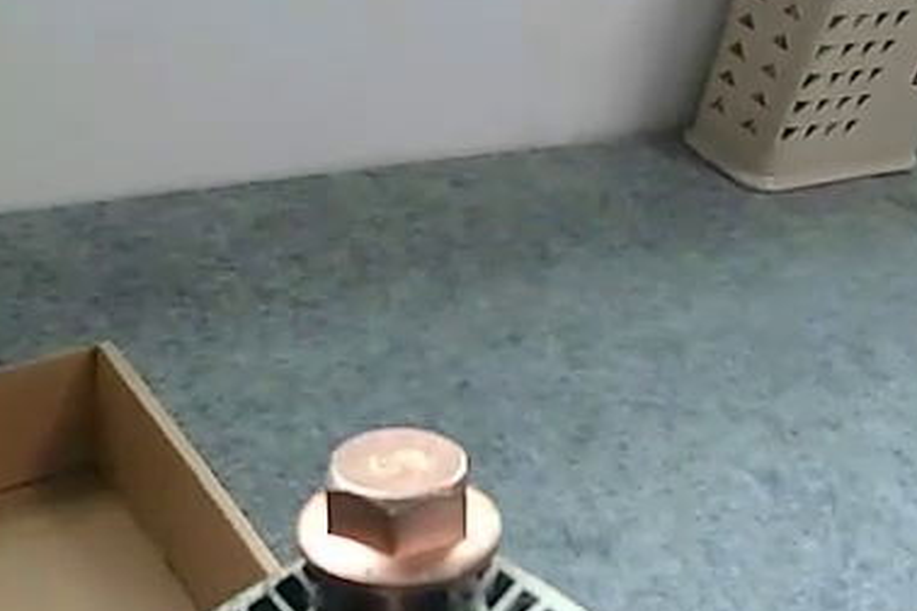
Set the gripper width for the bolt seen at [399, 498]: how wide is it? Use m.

My estimate is 0.015 m.

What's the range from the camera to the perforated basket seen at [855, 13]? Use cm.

Estimated at 57.4 cm.

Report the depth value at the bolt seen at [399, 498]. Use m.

0.115 m.

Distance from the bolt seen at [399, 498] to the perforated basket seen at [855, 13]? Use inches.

Close to 22.1 in.

